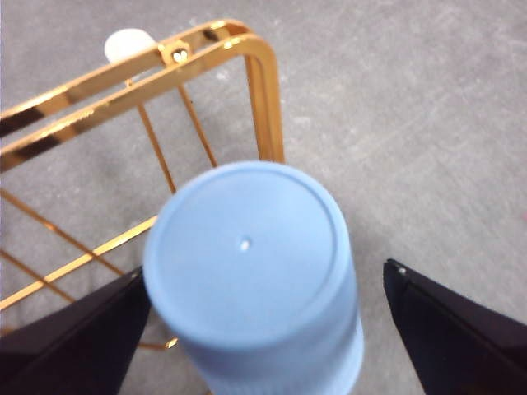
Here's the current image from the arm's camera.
(1) which direction should the robot hand go, and how much, to face the light blue ribbed cup straight on
In cm, please. Positive means right and down.
Solution: [-0.5, -1.9]
(2) What is the depth value of the light blue ribbed cup (cm)?
Solution: 9.8
